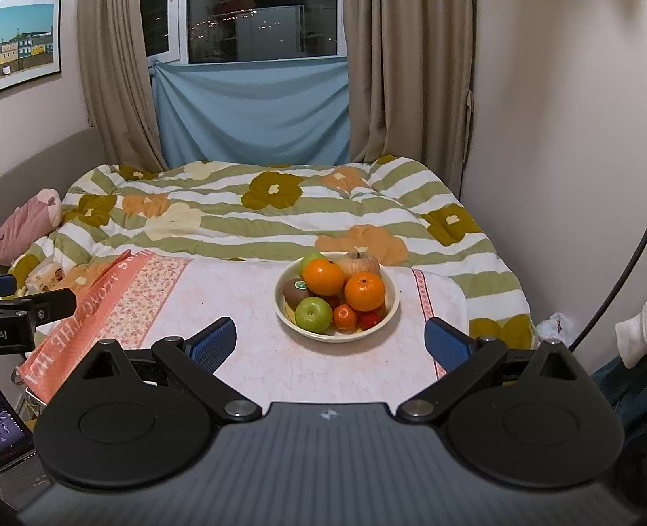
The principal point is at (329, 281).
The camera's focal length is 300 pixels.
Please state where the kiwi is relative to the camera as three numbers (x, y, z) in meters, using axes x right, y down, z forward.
[-0.049, 0.061, 0.456]
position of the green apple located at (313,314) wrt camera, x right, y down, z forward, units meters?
[-0.019, 0.087, 0.406]
